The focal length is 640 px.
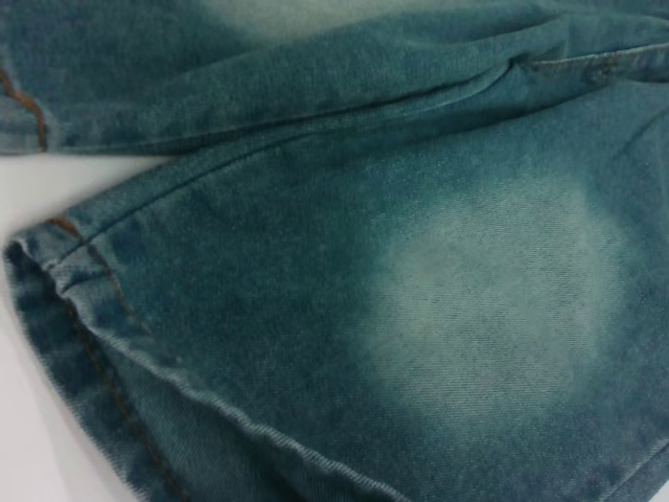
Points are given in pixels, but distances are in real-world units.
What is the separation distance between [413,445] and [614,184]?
0.178 meters

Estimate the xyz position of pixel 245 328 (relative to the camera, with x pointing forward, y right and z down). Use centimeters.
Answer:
(20.3, -2.6, 2.4)

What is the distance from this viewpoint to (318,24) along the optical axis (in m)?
0.265

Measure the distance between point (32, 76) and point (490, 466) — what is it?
0.666ft

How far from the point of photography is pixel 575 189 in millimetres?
300

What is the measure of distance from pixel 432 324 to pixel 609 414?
0.322 ft

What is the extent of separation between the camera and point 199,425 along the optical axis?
187 mm

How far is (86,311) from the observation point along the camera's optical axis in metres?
0.180

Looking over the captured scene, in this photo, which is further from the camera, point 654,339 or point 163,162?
point 654,339

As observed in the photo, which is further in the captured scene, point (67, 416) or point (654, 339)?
point (654, 339)

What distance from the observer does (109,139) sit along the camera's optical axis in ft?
0.642

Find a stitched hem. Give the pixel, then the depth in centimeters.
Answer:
(73, 314), 18.0 centimeters

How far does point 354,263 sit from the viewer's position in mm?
232

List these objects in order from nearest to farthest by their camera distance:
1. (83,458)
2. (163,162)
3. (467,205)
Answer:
(83,458) < (163,162) < (467,205)

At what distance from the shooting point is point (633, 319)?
30.2 cm

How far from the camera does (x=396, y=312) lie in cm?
23.5

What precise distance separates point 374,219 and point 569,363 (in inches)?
4.25

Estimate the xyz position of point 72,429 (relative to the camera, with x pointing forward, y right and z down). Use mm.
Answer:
(173, -68, 47)
